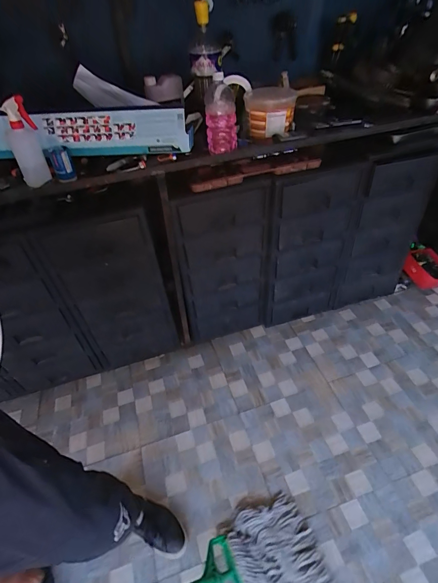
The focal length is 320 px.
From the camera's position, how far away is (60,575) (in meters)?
0.94

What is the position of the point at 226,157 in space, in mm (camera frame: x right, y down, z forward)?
(23, -396, 945)

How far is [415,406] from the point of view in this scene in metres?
1.22

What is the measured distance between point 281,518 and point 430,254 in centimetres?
137.5

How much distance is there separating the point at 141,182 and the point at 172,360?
0.80 metres

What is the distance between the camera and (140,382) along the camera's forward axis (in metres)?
1.41

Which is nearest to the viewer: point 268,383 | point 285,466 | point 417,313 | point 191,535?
point 191,535

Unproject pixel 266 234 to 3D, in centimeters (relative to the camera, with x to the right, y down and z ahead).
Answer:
(17.8, -21.6, 119.9)

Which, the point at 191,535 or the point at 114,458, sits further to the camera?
the point at 114,458

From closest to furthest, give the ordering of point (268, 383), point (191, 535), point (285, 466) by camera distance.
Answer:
point (191, 535), point (285, 466), point (268, 383)

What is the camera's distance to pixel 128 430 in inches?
49.74

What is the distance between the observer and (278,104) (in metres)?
0.97

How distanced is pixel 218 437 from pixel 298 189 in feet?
3.08

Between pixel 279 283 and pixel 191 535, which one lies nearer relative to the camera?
pixel 191 535

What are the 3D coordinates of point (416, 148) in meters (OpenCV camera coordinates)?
(0.713, -0.517, 1.152)

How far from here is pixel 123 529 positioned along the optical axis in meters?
0.65

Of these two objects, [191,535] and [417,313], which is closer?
[191,535]

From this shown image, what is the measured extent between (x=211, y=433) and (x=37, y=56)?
139.4 centimetres

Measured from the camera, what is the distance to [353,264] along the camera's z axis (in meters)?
1.44

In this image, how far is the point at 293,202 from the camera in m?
1.09

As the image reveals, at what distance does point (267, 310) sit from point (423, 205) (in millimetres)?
761

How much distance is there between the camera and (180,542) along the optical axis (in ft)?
3.13

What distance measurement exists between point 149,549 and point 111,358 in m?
0.71
